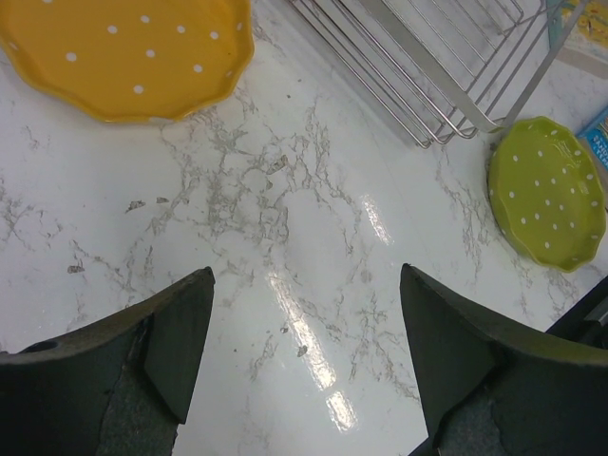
**Question:** In the photo, does the orange plate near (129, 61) appear to the left of the hand? Answer yes or no.
**Answer:** yes

**Question:** By how much should the gripper move forward to bring its tips level with the orange plate?
**Answer:** 0.213 metres

**Question:** Tell me whether the dish rack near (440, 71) is left or right of the end effector.
**Answer:** right

**Question:** What's the approach distance from the fingertips to the dish rack?
**Answer:** 0.199 metres

